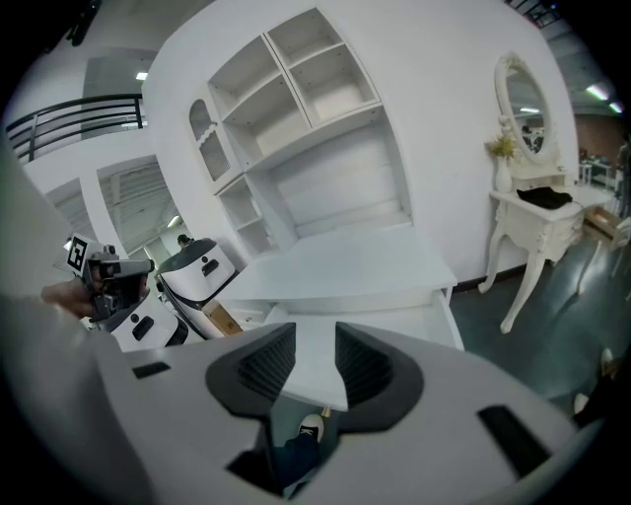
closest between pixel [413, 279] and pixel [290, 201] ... Pixel [413, 279].
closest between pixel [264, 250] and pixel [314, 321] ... Pixel [314, 321].
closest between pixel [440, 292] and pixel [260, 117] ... Pixel [440, 292].
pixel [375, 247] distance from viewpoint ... 0.556 m.
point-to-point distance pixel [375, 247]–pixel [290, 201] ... 0.632 m.
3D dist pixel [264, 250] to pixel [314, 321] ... 0.710 m.
